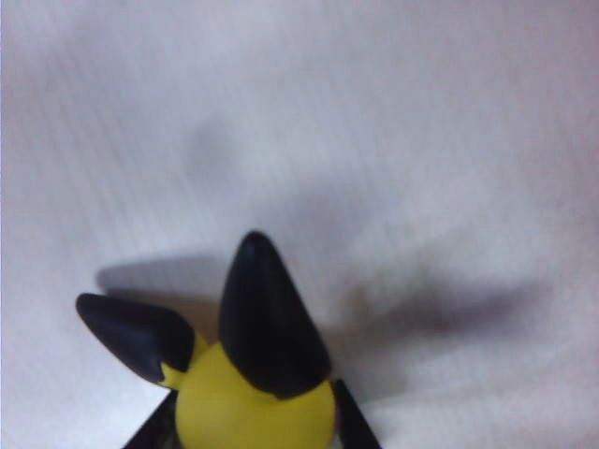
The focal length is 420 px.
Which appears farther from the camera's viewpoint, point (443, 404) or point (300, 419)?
point (443, 404)

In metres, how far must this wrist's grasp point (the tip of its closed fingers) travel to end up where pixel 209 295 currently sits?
0.03

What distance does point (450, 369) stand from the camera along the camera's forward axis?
0.10 m

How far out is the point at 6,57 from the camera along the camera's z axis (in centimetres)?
9.3

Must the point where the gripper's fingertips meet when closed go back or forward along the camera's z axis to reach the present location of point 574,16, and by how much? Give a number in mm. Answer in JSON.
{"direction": "back", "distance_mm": 18}

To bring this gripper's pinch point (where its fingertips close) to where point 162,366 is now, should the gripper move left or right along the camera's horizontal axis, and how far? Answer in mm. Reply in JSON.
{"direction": "left", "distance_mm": 20}

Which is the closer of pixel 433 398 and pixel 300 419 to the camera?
pixel 300 419

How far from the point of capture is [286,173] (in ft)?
0.30

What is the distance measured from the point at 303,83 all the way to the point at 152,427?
0.07m

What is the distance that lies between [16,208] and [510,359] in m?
0.12

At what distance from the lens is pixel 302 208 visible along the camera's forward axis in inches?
3.69

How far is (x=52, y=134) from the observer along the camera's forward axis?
96 mm

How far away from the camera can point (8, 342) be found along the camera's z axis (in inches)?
4.49

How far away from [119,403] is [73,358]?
0.056 ft

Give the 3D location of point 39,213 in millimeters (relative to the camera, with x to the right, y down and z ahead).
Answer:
(-63, -2, 102)

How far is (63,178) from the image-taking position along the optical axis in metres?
0.10

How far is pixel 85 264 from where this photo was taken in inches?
4.11

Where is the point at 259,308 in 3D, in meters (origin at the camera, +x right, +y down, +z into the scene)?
(-0.007, 0.013, 0.063)

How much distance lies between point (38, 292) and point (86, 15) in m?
0.07

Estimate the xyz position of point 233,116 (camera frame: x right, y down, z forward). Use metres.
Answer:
(-0.015, -0.023, 0.090)

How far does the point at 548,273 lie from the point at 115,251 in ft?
0.32

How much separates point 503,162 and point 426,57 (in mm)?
26

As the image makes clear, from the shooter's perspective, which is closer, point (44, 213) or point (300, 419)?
point (300, 419)

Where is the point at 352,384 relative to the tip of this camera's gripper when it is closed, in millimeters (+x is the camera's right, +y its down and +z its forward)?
(20, 2, 8)

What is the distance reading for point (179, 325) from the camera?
91mm
